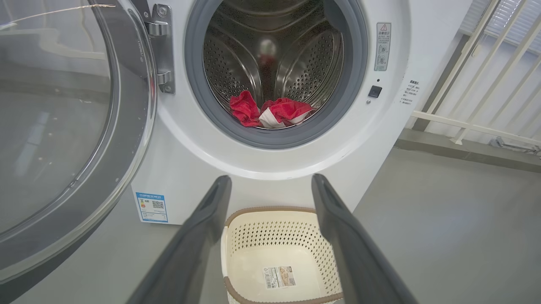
1. Need the closer of the steel drum at column 274, row 54 and the surface at column 329, row 166 to the camera. Format: JSON
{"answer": "surface at column 329, row 166"}
2. Need the closer of the surface at column 260, row 75 and the surface at column 401, row 50 to the camera. Format: JSON
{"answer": "surface at column 401, row 50"}
3. Need the closer of the surface at column 366, row 55 and the surface at column 430, row 152 to the camera. Format: JSON
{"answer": "surface at column 366, row 55"}
4. Need the closer of the surface at column 301, row 189 and the surface at column 474, row 111 to the camera. Format: JSON
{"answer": "surface at column 301, row 189"}
